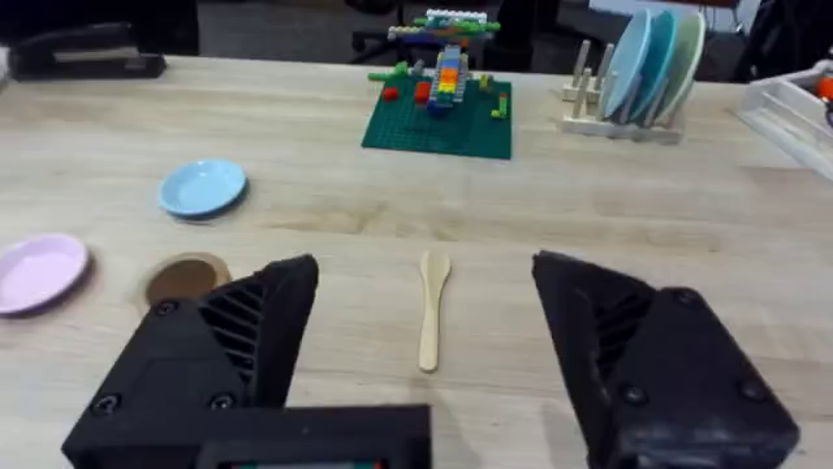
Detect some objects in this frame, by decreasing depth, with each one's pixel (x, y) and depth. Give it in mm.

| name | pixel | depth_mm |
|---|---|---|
| black plastic device | [100, 51] | 593 |
| green lego baseplate | [467, 129] | 537 |
| white tray | [780, 110] | 537 |
| blue plate | [629, 56] | 482 |
| blue plate | [655, 67] | 465 |
| blue plate | [201, 188] | 459 |
| wooden spoon | [435, 266] | 394 |
| pink plate | [37, 270] | 385 |
| brown round coaster | [185, 275] | 333 |

